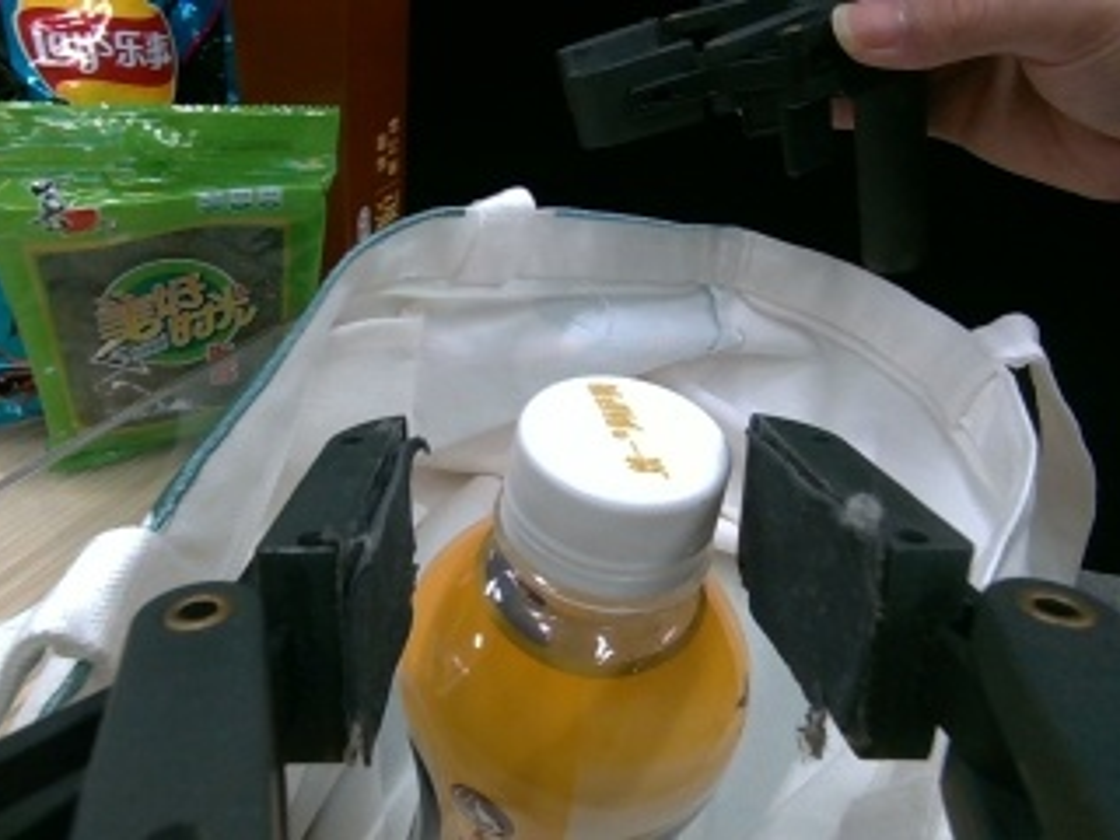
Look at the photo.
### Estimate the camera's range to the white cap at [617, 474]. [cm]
9.8 centimetres

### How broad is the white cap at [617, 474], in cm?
2.8 centimetres

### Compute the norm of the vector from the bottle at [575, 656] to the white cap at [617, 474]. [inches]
1.1 inches

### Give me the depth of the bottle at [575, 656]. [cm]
10.8 centimetres

